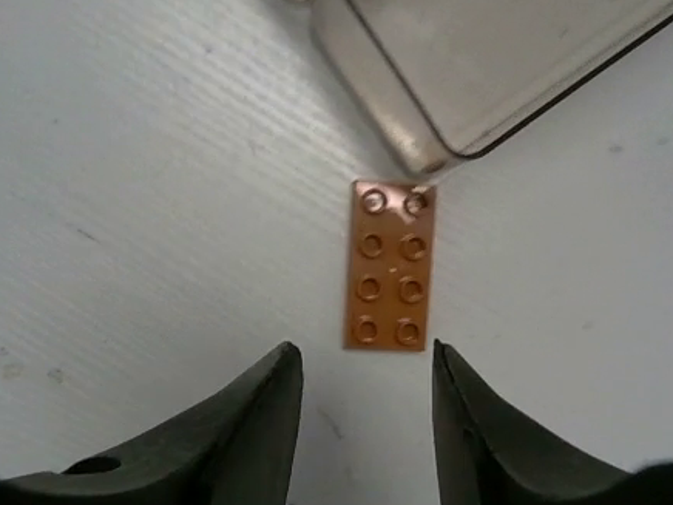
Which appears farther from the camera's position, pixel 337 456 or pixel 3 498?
pixel 337 456

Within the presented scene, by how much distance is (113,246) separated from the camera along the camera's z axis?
0.23 m

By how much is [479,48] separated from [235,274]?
12.9cm

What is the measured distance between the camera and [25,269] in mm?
227

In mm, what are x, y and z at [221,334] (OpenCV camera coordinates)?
(-43, 31, 233)

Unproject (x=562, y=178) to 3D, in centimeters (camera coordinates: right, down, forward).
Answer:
(9.3, -3.0, 24.3)

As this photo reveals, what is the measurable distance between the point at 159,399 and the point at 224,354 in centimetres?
2.9

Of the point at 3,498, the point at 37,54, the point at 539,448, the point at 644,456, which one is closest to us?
the point at 3,498

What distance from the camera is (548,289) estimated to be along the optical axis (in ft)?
0.80

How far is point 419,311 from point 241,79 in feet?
0.36

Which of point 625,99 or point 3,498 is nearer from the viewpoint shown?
point 3,498

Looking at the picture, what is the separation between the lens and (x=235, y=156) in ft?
0.76

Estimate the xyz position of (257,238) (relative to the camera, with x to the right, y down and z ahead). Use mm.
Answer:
(-30, -5, 233)

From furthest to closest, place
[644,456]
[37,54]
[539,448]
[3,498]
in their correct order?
1. [644,456]
2. [37,54]
3. [539,448]
4. [3,498]

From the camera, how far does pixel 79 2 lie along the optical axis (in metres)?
0.23

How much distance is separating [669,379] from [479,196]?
0.385ft

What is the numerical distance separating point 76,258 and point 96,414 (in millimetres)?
58

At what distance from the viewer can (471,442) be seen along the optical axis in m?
0.08

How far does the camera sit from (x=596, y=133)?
0.24 metres

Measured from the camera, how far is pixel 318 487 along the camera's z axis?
0.776ft

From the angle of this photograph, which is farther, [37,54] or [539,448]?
[37,54]

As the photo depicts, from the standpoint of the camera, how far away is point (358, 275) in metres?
0.23
